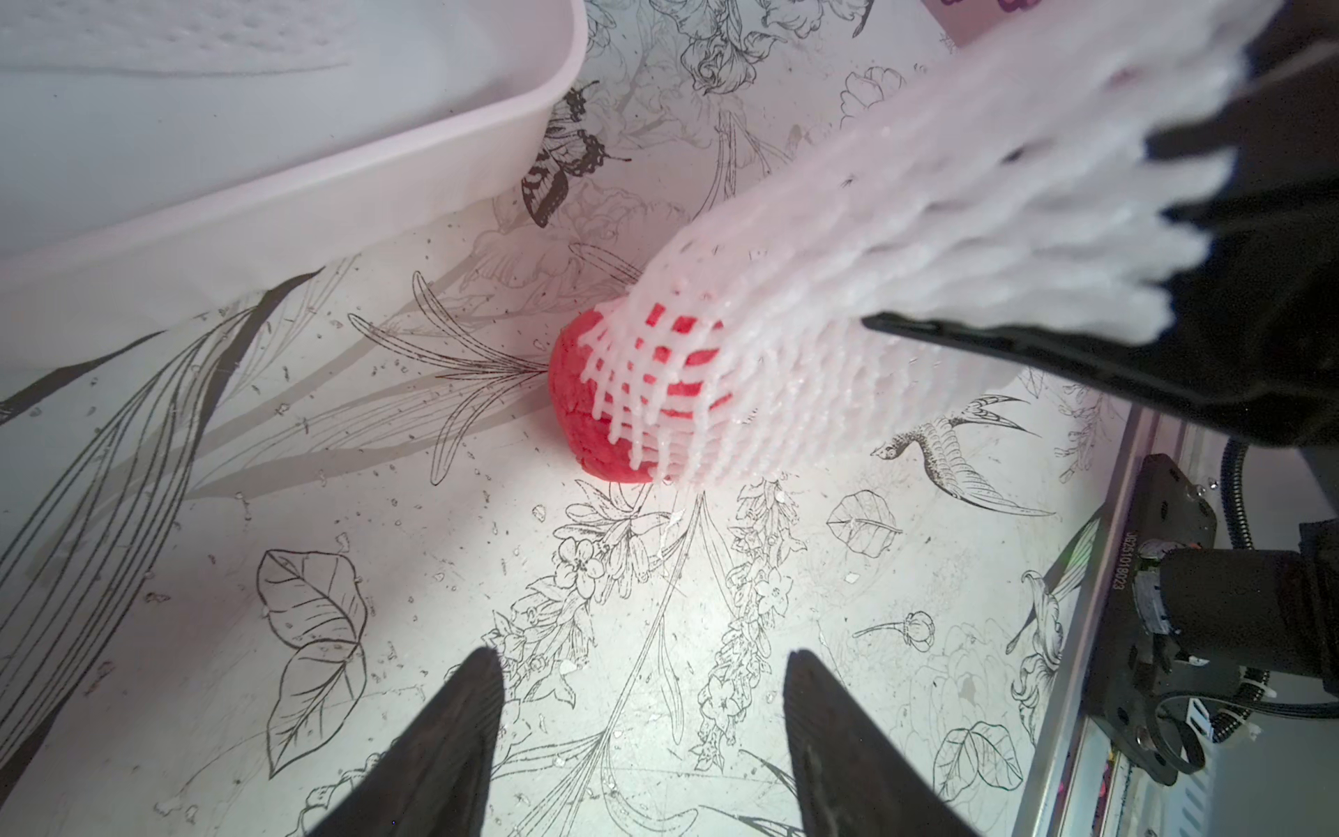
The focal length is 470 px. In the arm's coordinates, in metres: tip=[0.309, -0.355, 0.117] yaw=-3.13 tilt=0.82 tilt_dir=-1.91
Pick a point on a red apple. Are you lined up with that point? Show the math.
Red apple: at (580, 391)
Going straight down, the gripper lands at: (558, 619)
Error right in the image ≈ -0.007 m, after correcting for the viewing angle (in raw pixels, the point is right of the landing spot)
Error up in the image ≈ 0.071 m
Image right, in the arm's axes = (cos(yaw), sin(yaw)) = (cos(-3.13), sin(-3.13)) = (-1.000, -0.012)
Image up, in the arm's axes = (-sin(yaw), cos(yaw)) = (0.012, -1.000)
Move = error right × image right + error up × image up = -0.007 × (-1.000, -0.012) + 0.071 × (0.012, -1.000) = (0.008, -0.071) m
Goal = tip + move = (0.309, -0.355) + (0.008, -0.071) = (0.317, -0.426) m
Distance to move = √(0.008² + (-0.071)²) = 0.071 m
Lined up (within 0.02 m)? 0.071 ≥ 0.02, so no
